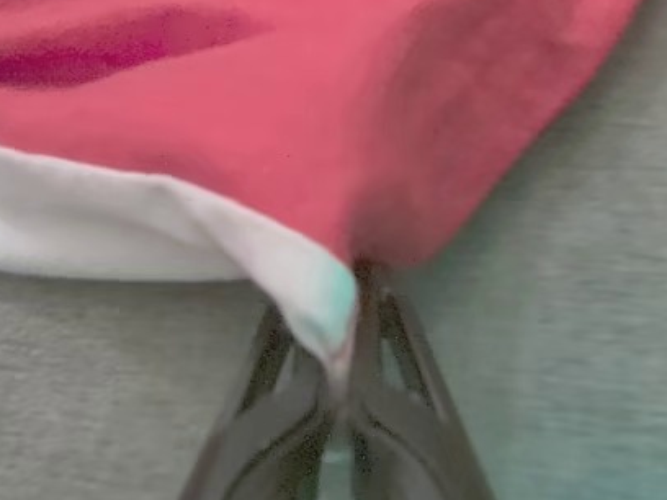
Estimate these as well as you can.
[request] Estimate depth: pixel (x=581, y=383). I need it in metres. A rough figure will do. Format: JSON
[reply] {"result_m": 0.11}
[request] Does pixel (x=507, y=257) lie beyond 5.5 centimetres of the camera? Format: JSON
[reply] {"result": true}
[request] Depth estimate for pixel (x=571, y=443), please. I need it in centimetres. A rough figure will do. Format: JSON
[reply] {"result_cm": 10}
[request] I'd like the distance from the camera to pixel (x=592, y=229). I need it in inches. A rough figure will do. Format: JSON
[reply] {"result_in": 5}
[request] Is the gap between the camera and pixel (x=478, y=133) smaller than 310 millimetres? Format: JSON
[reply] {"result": true}
